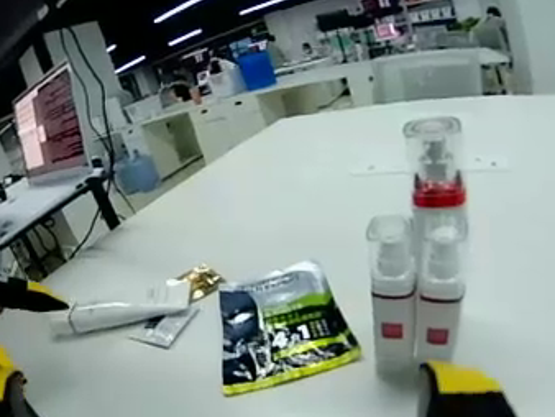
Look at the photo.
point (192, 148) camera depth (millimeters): 4167
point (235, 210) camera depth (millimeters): 597
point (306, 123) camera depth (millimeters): 1092
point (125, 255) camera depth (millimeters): 546
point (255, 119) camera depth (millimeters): 2808
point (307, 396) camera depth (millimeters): 232
